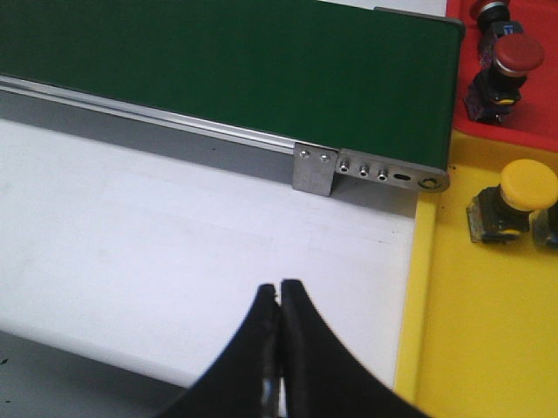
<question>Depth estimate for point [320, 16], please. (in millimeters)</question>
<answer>375 millimeters</answer>
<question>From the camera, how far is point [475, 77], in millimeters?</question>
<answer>391 millimeters</answer>
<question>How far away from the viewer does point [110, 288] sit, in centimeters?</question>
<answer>33.8 centimeters</answer>
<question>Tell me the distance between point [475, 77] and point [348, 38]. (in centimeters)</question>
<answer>12.5 centimeters</answer>
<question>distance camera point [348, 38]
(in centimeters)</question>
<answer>36.3 centimeters</answer>
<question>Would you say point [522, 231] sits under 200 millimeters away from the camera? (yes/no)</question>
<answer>no</answer>
